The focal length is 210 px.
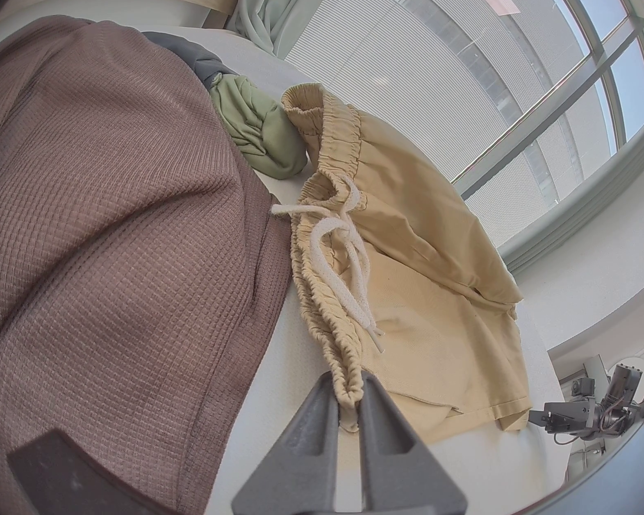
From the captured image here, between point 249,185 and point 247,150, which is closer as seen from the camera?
point 249,185

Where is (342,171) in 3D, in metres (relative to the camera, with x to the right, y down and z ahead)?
(0.014, -0.060, 0.142)

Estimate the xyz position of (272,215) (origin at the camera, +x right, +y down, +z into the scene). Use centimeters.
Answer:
(-3.3, -2.7, 13.8)

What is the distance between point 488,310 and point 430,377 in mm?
215

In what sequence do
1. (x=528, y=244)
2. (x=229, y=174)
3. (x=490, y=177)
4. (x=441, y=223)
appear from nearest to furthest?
(x=229, y=174) → (x=441, y=223) → (x=490, y=177) → (x=528, y=244)

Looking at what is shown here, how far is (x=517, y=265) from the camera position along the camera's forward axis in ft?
4.617

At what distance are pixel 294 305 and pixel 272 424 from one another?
6.3cm

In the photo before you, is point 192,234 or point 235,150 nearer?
point 192,234

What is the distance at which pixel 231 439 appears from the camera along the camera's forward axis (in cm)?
6.9

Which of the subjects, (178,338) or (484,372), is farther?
(484,372)

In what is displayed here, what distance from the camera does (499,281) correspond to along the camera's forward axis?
21.5 centimetres

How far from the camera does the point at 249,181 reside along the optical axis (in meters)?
0.141

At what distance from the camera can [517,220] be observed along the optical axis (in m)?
1.265

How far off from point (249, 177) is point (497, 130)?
1590 millimetres

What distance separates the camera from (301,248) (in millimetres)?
121

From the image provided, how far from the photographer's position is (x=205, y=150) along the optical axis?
0.106 metres

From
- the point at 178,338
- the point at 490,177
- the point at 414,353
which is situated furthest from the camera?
the point at 490,177

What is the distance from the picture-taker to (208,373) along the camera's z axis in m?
0.072

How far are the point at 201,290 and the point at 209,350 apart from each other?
2.4 centimetres

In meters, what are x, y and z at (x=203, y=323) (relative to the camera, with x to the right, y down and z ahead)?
(-0.047, 0.026, 0.077)

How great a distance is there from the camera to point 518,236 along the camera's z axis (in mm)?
1300

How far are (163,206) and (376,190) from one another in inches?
5.29

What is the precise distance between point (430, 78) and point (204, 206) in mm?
1342
